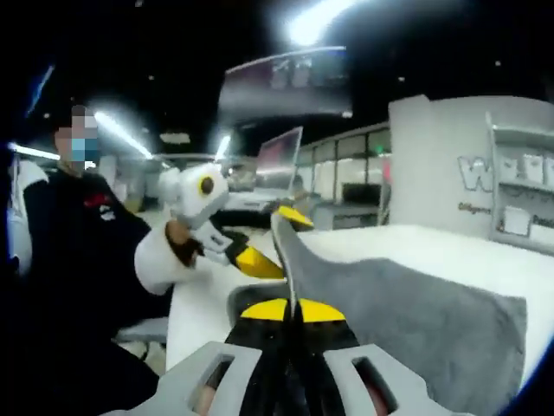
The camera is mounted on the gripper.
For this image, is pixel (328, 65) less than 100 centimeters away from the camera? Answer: yes
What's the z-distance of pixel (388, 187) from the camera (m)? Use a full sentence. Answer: Along the camera's viewing axis, pixel (388, 187) is 2.529 meters out.
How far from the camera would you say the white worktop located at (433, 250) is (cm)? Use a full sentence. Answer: The white worktop located at (433, 250) sits 44.7 centimeters from the camera.
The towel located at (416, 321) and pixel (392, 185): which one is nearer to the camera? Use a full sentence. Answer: Of the towel located at (416, 321) and pixel (392, 185), the camera is closer to the towel located at (416, 321).
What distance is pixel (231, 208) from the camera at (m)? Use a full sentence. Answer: The camera is separated from pixel (231, 208) by 0.250 meters.
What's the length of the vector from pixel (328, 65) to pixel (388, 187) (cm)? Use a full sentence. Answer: The straight-line distance between pixel (328, 65) and pixel (388, 187) is 244.3 centimeters.
